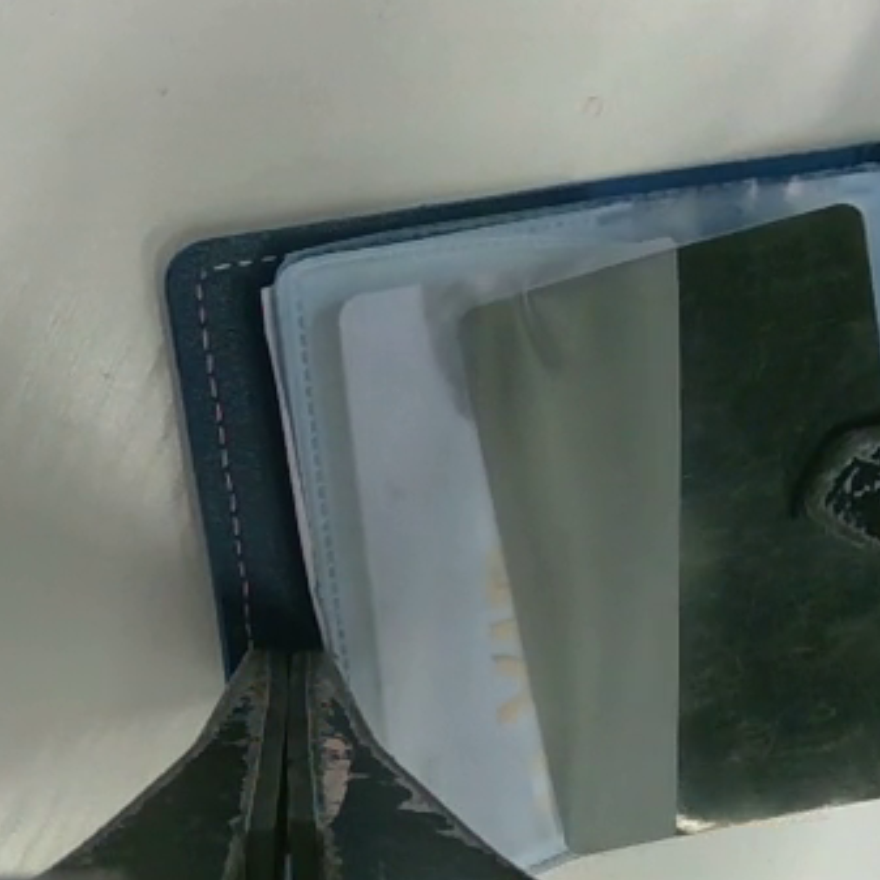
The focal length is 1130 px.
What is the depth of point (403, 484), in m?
0.15
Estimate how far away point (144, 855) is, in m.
0.08
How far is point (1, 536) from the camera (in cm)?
13.5
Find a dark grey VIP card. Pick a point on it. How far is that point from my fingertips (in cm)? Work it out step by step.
Where the fingertips would meet: at (290, 680), depth ≈ 14.9 cm
Dark grey VIP card: at (667, 377), depth ≈ 14.9 cm
Ahead = object depth - fingertip depth = 14.9 - 14.9 = 0.0 cm
Right of the fingertips ≈ 5.0 cm
Down from the fingertips ≈ -4.0 cm
Straight-line distance = sqrt(ahead^2 + right^2 + down^2) = sqrt(0.0^2 + 5.0^2 + (-4.0)^2) = 6.4 cm
